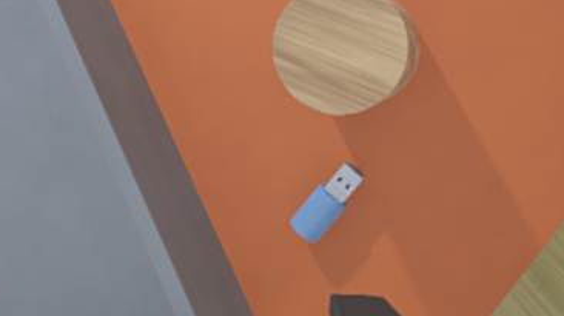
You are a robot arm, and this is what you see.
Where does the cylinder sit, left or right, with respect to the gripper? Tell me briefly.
Confirmed: right.
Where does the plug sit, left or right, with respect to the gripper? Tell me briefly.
Confirmed: right.
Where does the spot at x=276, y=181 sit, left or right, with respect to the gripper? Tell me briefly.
Confirmed: right.
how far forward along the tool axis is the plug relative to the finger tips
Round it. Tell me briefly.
Around 4 inches forward.
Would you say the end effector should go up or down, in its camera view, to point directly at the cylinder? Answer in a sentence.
Move the hand up.
